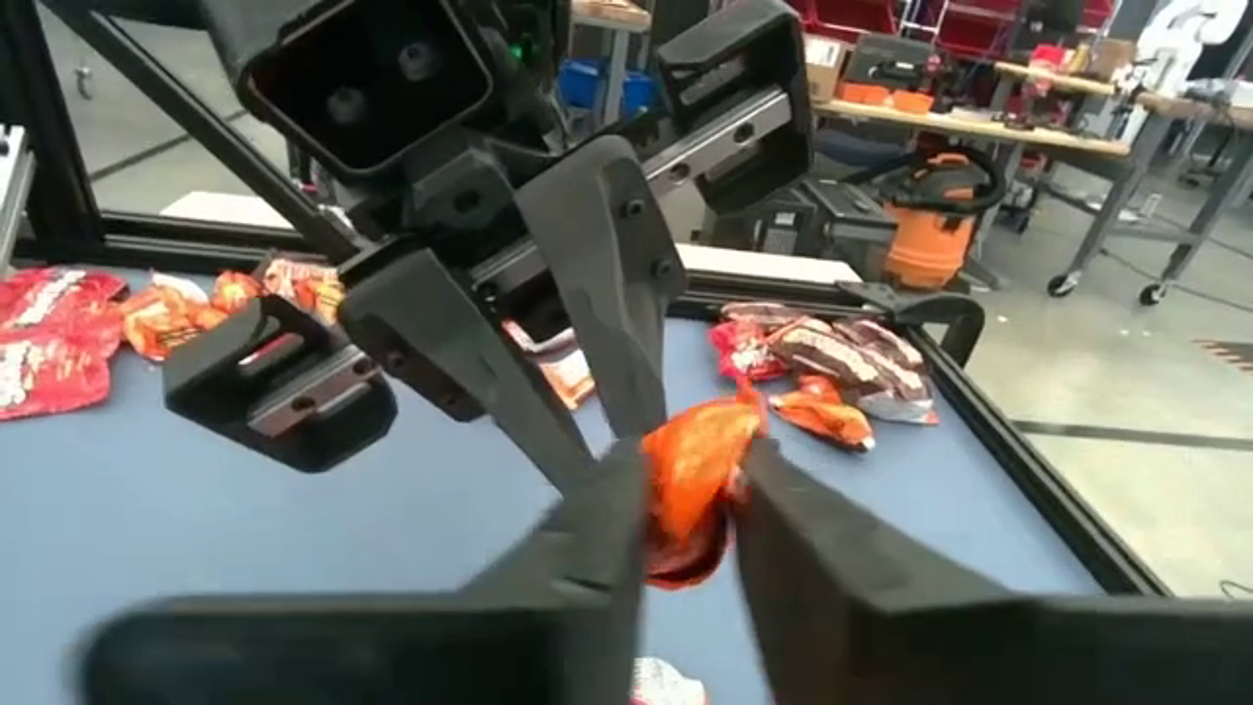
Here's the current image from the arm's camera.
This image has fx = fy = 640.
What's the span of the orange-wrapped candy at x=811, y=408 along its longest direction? 6.6 centimeters
